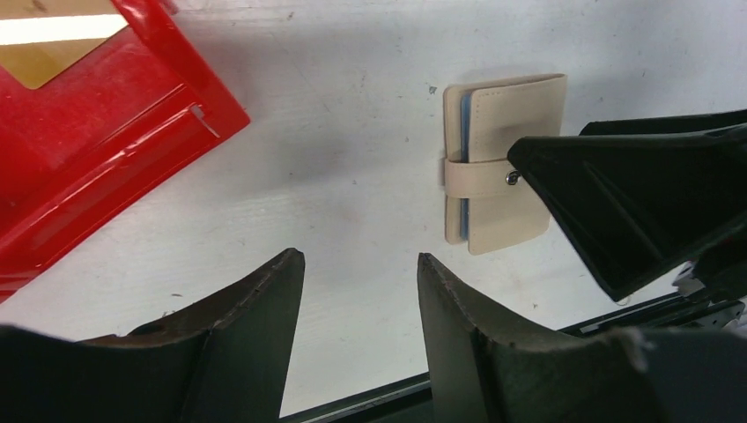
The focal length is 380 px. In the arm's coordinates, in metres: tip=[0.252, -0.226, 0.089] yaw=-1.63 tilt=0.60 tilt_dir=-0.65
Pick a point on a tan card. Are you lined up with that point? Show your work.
Tan card: pixel (35, 62)
Going straight down, the gripper lands at: (313, 194)
Error right in the image ≈ -0.110 m
Error up in the image ≈ 0.073 m
Image right, in the arm's axes = (cos(yaw), sin(yaw)) = (cos(-1.63), sin(-1.63)) = (-0.059, -0.998)
Image up, in the arm's axes = (-sin(yaw), cos(yaw)) = (0.998, -0.059)
Move = error right × image right + error up × image up = -0.110 × (-0.059, -0.998) + 0.073 × (0.998, -0.059) = (0.079, 0.105) m
New position = tip + move = (0.252, -0.226) + (0.079, 0.105) = (0.331, -0.121) m
Distance to move = √(0.079² + 0.105²) = 0.131 m
Lined up (within 0.02 m)? 0.131 ≥ 0.02, so no
